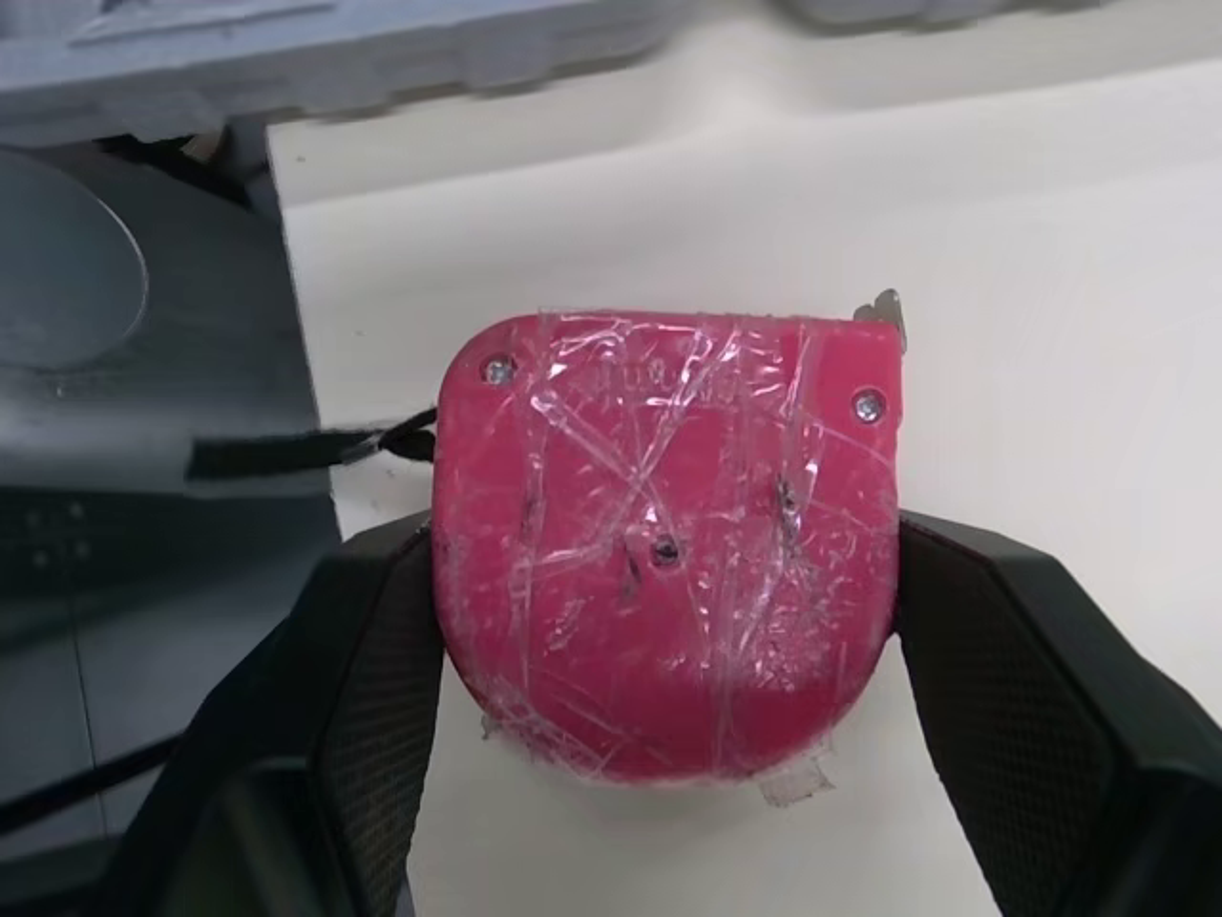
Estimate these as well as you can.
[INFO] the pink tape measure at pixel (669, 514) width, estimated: 5.4 centimetres.
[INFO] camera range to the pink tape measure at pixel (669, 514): 8.6 centimetres.
